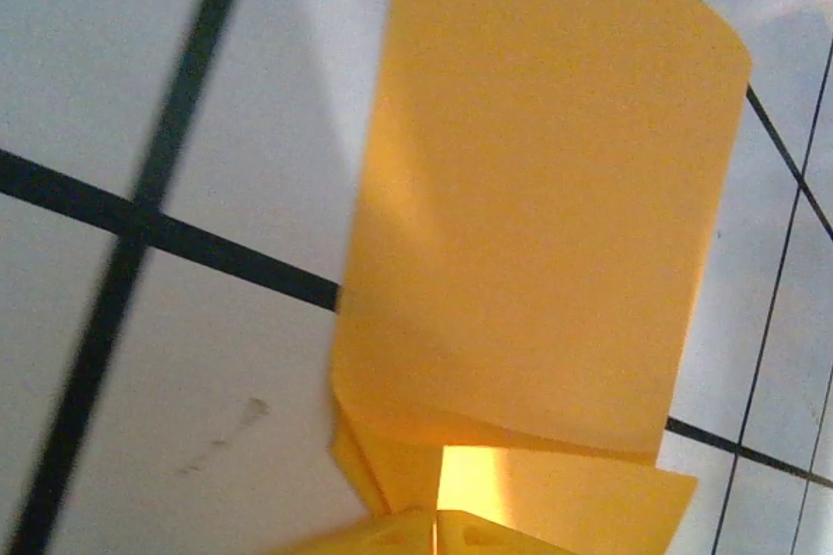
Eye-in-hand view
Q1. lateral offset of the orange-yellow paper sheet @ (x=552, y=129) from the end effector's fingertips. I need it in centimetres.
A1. 2.3 centimetres to the right.

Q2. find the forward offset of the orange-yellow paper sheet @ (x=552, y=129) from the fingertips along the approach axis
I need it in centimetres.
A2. Around 4.1 centimetres.

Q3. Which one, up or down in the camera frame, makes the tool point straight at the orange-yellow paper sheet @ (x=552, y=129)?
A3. Up.

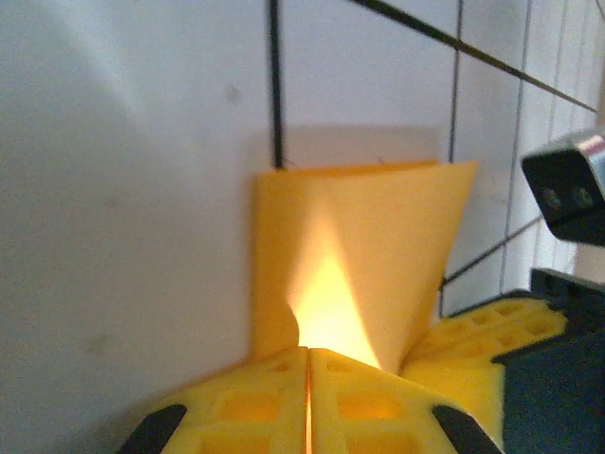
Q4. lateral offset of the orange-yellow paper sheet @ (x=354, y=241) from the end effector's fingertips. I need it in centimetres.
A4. 1.4 centimetres to the right.

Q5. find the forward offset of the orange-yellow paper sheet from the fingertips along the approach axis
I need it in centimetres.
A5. Around 2.7 centimetres.

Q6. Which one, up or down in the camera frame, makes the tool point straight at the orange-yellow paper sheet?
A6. Up.

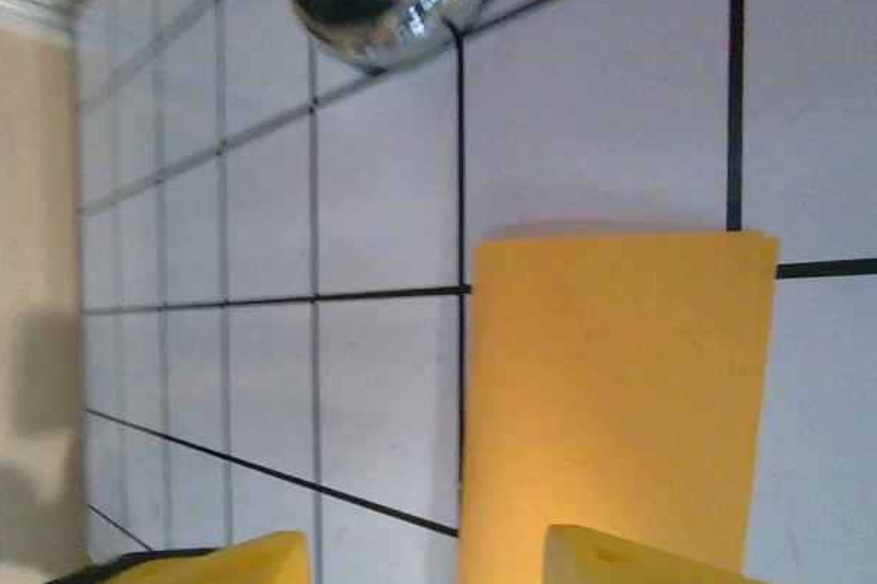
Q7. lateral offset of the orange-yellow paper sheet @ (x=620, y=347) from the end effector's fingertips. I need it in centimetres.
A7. 6.5 centimetres to the right.

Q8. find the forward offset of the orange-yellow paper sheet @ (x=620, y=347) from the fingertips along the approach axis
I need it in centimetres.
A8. Around 9.7 centimetres.

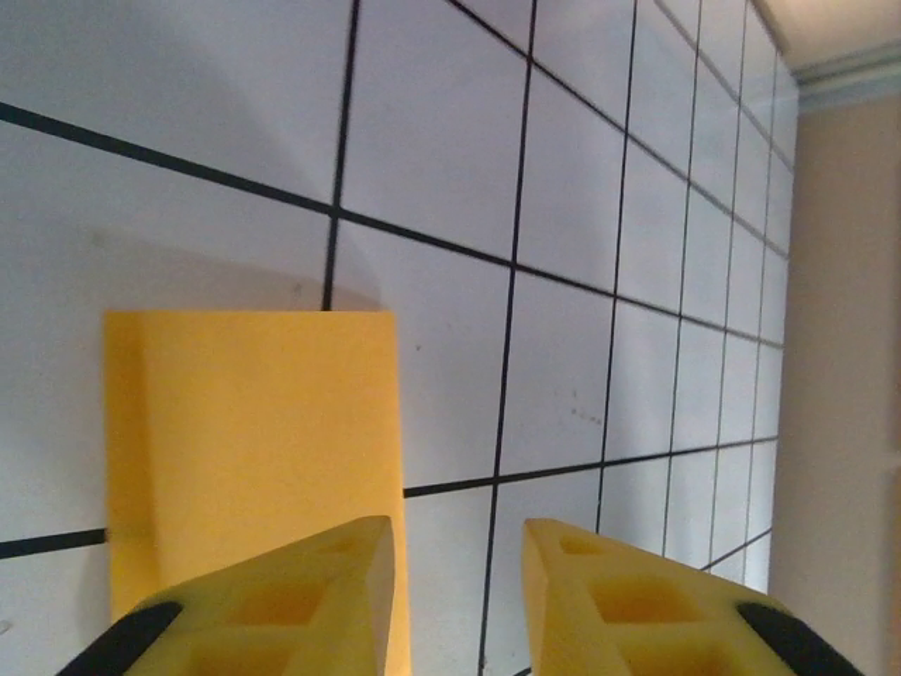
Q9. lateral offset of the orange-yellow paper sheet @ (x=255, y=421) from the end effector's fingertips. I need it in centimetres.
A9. 5.8 centimetres to the left.

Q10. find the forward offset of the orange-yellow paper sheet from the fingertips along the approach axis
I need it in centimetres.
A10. Around 6.7 centimetres.

